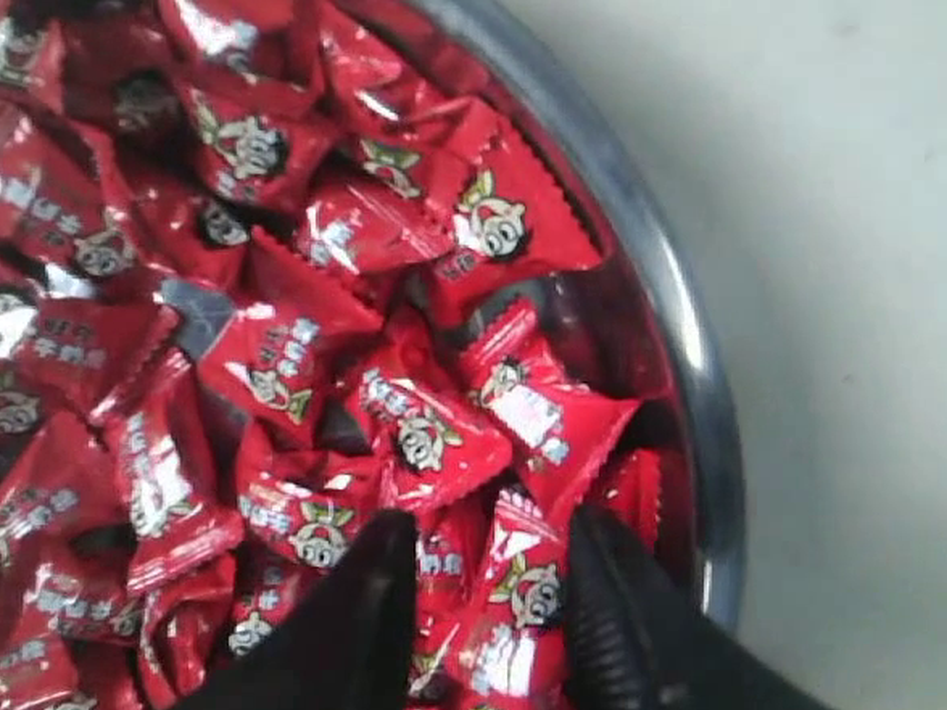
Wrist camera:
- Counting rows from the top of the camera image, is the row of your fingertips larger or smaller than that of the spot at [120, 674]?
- The row number is smaller for the fingertips.
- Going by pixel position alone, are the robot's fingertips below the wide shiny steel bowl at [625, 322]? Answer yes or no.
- Yes.
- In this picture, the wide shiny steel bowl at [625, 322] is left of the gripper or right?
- right
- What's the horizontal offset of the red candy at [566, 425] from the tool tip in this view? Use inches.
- For the red candy at [566, 425]: 0.5 in right.
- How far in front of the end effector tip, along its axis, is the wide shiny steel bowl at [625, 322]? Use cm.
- Still 3.3 cm.
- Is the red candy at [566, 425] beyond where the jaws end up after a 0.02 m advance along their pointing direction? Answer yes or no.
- Yes.
